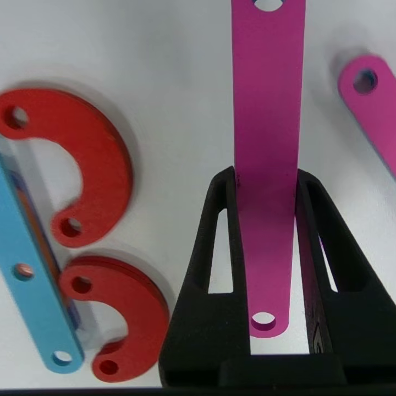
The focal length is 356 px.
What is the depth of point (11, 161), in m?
0.153
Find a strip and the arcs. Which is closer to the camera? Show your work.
Strip: pixel (268, 110), depth ≈ 10.6 cm
Arcs: pixel (104, 163), depth ≈ 14.6 cm
Comparison: 10.6 < 14.6
Closer to the camera: strip
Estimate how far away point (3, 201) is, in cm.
14.7
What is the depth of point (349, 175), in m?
0.156
